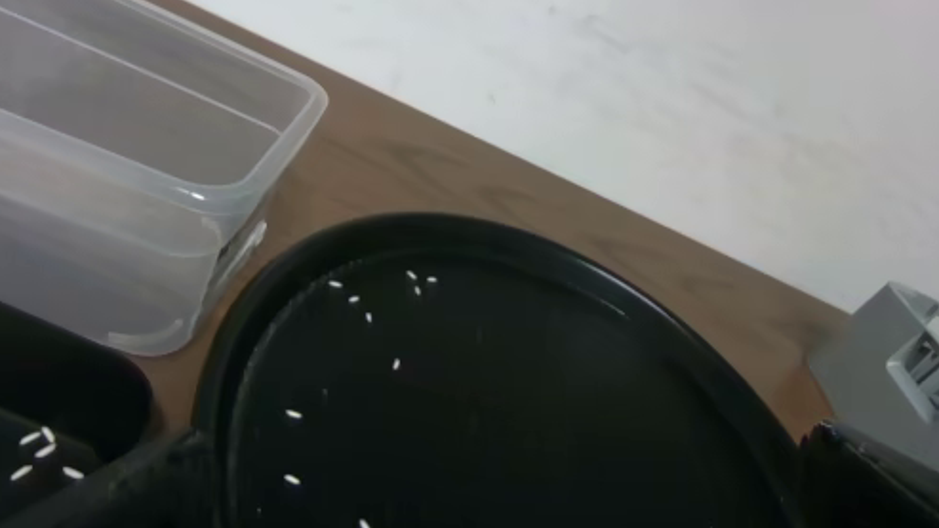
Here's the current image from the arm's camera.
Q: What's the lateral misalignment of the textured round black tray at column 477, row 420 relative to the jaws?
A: 17 mm to the left.
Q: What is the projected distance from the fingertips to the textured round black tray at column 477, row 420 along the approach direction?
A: About 176 mm.
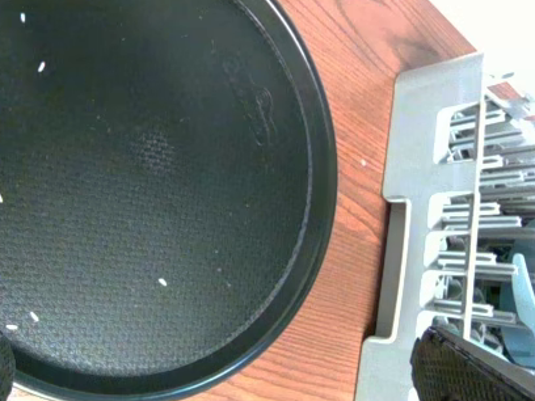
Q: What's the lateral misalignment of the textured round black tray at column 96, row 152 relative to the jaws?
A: 83 mm to the left.
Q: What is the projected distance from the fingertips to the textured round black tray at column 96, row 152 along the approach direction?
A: About 214 mm.
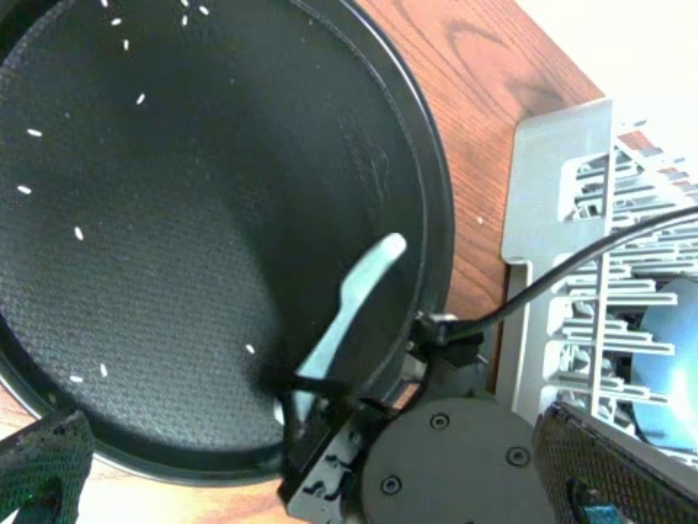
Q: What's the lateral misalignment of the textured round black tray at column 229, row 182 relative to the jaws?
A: 58 mm to the left.
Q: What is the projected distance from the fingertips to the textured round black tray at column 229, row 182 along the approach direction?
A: About 239 mm.
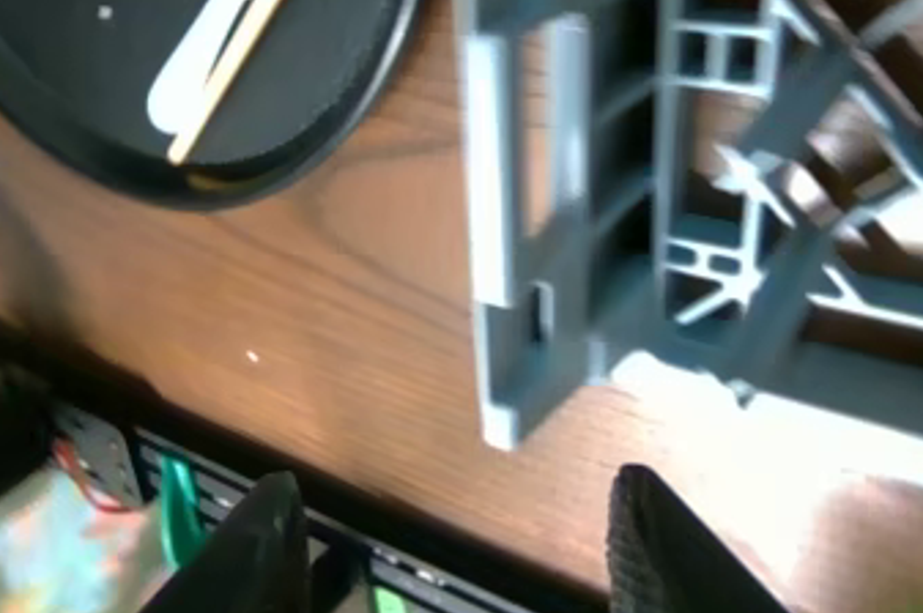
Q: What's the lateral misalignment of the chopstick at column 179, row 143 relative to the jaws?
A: 128 mm to the left.
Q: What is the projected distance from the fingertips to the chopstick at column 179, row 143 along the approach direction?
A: About 303 mm.
